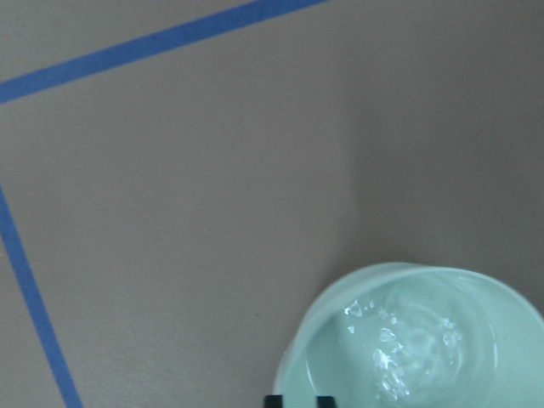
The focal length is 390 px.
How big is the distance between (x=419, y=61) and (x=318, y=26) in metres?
0.055

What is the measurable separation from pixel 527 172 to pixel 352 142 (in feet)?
0.311

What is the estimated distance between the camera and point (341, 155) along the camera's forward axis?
0.690 feet

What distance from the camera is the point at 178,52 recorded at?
0.208 m

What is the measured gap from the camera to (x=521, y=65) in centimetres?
20.3

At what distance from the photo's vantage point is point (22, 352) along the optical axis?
0.234m

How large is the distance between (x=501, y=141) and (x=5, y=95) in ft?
0.880

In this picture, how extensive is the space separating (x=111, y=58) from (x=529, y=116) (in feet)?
0.730

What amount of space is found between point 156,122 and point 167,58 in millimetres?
34

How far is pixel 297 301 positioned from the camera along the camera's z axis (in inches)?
8.78

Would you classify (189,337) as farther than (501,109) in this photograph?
Yes

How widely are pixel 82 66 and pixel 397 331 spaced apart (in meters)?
0.225

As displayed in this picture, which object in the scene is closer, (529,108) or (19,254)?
(529,108)

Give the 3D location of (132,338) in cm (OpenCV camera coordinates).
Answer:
(-8.1, 7.7, 23.0)

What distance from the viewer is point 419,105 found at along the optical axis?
0.676ft

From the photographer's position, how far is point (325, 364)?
0.224 m

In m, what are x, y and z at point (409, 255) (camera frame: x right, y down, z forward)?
(0.076, 0.027, 0.217)

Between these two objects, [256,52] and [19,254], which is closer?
[256,52]

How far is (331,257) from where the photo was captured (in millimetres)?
218

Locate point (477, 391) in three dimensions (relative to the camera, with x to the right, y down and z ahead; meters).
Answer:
(0.116, 0.105, 0.222)

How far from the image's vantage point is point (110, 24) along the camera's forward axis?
208 millimetres
